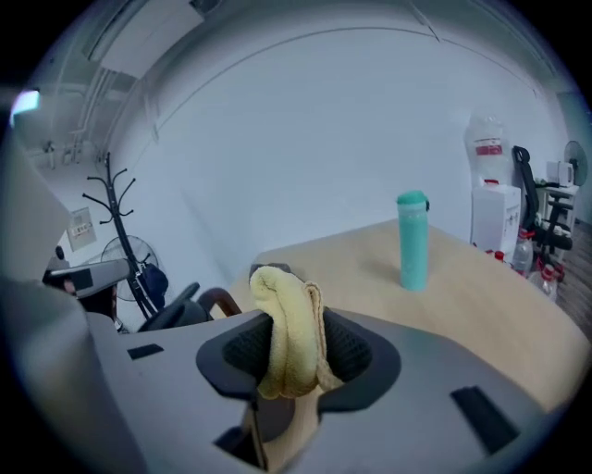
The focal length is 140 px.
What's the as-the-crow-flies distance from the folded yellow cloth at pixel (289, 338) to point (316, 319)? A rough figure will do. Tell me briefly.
Approximately 2 centimetres.
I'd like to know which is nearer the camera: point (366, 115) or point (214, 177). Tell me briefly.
Point (366, 115) is nearer.
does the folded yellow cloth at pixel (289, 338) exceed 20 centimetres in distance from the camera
no
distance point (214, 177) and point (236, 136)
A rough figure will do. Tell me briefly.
About 33 centimetres.
